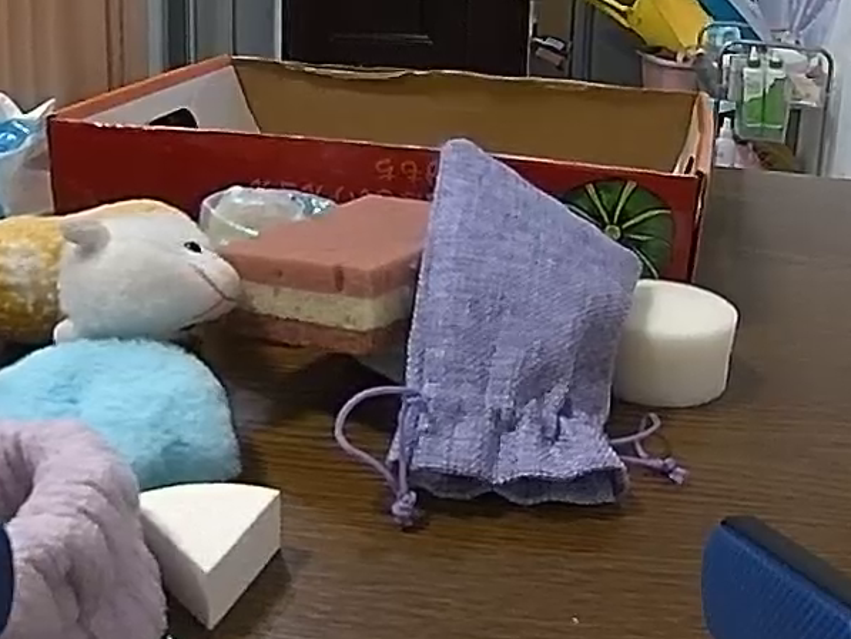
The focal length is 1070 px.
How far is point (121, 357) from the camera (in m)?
0.337
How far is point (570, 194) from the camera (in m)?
0.458
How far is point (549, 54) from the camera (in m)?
3.948
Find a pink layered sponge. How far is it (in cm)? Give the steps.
Location: (331, 283)
Endpoints: (223, 252), (415, 282)
Size in pixels = sqrt((415 - 223)^2 + (282 - 252)^2) = 194 px
Actual size ≈ 7.0 cm
Depth = focal length * actual size / size in pixels = 1070 * 7.0 / 194 = 38.6 cm
